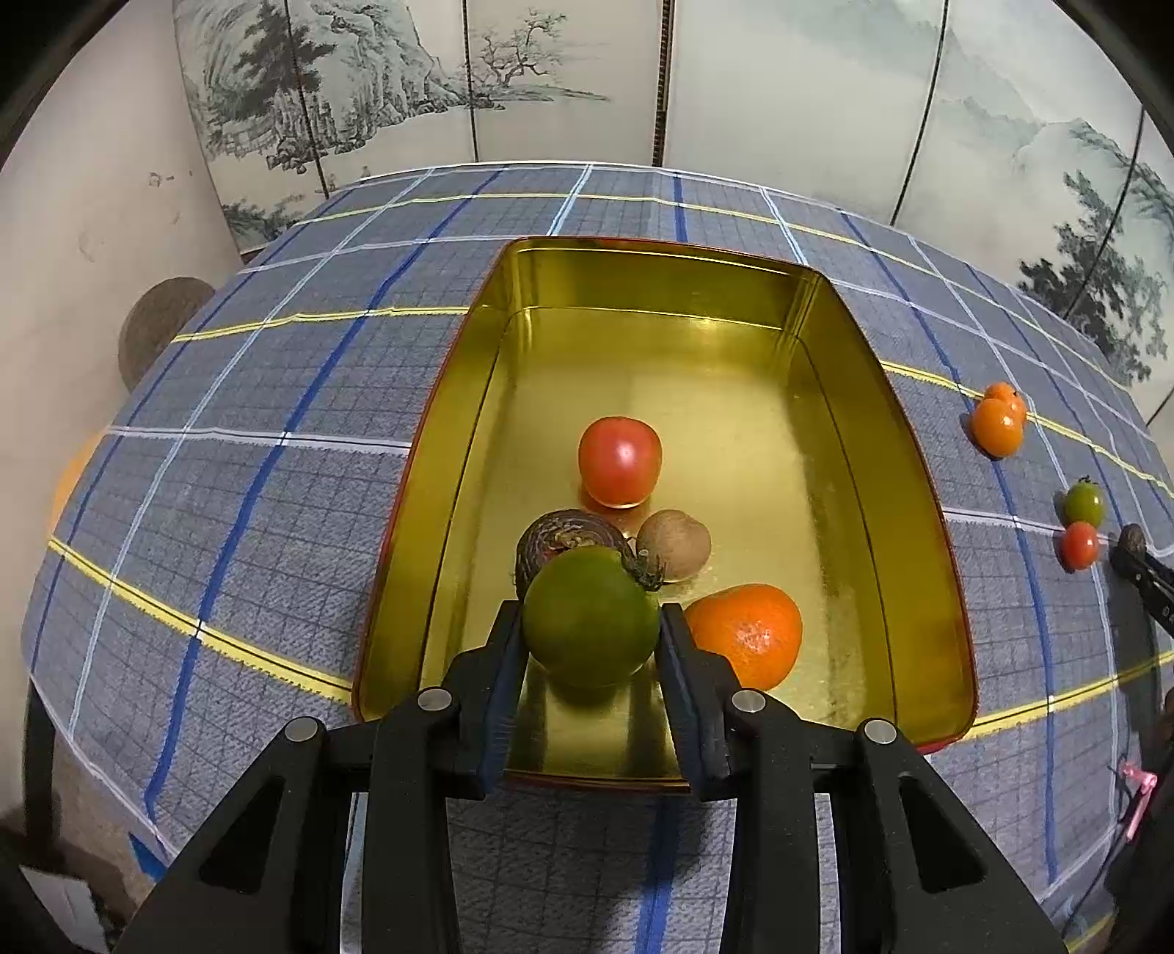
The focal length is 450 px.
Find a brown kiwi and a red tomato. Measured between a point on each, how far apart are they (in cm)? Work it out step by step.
Brown kiwi: pixel (674, 545), depth ≈ 14.5 cm
Red tomato: pixel (621, 461), depth ≈ 15.7 cm
Offset across the image ≈ 3.3 cm
Depth offset = 15.7 - 14.5 = 1.2 cm
Total distance = √(offset across the image² + depth offset²) = √(3.3² + 1.2²) = 3.5 cm
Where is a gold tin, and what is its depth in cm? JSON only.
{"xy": [910, 470], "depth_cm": 13.8}
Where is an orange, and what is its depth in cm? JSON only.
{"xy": [748, 635], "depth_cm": 11.9}
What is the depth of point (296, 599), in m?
0.152
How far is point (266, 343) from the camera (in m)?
0.246
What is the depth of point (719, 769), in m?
0.062
